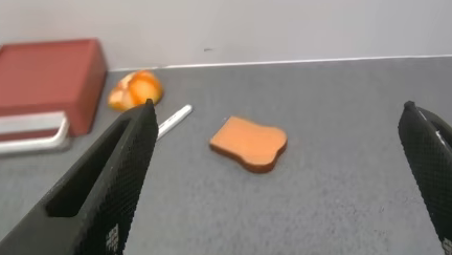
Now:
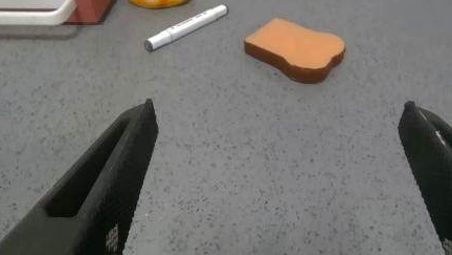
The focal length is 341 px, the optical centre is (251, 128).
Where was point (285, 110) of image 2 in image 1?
[245, 201]
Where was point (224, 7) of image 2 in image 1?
[189, 107]
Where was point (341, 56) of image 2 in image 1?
[284, 146]
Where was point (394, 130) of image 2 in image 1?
[326, 209]
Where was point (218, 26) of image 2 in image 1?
[186, 125]
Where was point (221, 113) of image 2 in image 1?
[197, 211]
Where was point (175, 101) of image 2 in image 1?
[160, 203]
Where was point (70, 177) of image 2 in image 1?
on the gripper
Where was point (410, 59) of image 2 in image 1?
[338, 139]
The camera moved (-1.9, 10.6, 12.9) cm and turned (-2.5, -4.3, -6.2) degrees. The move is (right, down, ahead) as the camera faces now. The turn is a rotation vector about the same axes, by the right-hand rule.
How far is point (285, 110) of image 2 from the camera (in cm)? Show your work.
In image 1: (245, 201)
Lens distortion: small
With the camera's turn undone = (245, 201) rotated by (2.5, 4.3, 6.2) degrees = (264, 186)
Shift in y = 186 − 110 = 76 px
Pixels from centre = 186 − 128 = 58 px
Depth = (focal length × move down − pixels from centre × move ahead) ÷ shift = (341 × 10.6 − 58 × 12.9) ÷ 76 = (3614.6 − 748.2) ÷ 76 = 2866.4 ÷ 76 = 37.7 cm
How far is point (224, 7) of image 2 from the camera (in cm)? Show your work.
In image 1: (189, 107)
Lens distortion: small
With the camera's turn undone = (189, 107) rotated by (2.5, 4.3, 6.2) degrees = (218, 87)
Shift in y = 87 − 7 = 80 px
Pixels from centre = 87 − 128 = -41 px
Depth = (focal length × move down − pixels from centre × move ahead) ÷ shift = (341 × 10.6 − (-41) × 12.9) ÷ 80 = (3614.6 − (-528.9)) ÷ 80 = 4143.5 ÷ 80 = 51.8 cm
